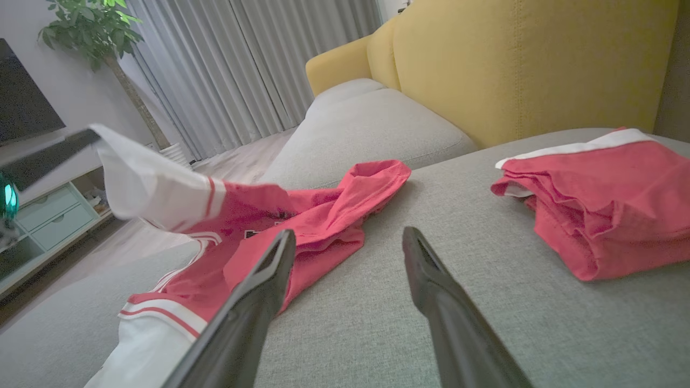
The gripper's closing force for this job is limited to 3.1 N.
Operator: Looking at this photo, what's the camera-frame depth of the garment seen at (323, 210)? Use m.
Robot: 0.28 m
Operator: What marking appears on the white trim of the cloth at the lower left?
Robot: Red stripes
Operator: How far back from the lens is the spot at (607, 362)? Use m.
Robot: 0.13 m
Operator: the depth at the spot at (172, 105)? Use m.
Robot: 3.35 m
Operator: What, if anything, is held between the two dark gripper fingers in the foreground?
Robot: The two dark gripper fingers in the foreground are not holding anything.
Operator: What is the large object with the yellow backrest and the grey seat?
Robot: It is a sofa.
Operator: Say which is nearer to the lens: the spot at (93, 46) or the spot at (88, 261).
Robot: The spot at (88, 261)
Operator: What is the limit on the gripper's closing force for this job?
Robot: 3.1 N
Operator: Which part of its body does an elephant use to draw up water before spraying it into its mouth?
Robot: An elephant uses its trunk to draw up water.
